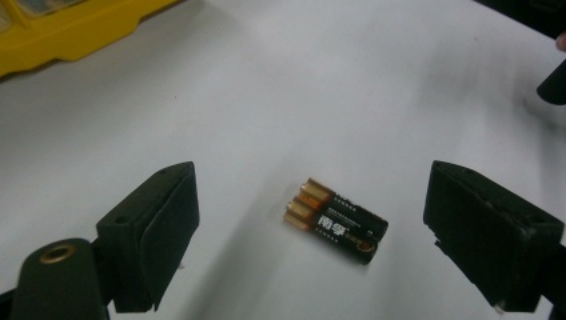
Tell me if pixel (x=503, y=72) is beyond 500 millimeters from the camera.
nope
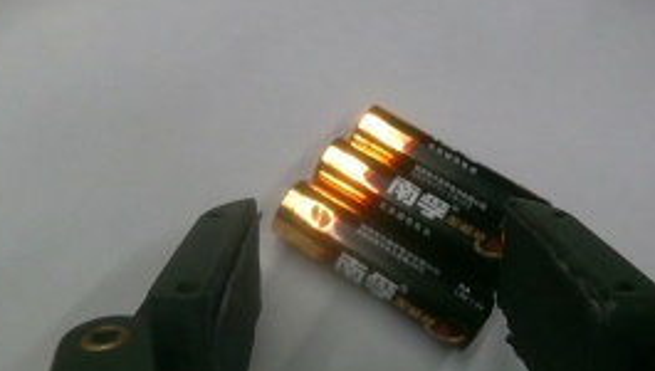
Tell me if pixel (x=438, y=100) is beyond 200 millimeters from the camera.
nope
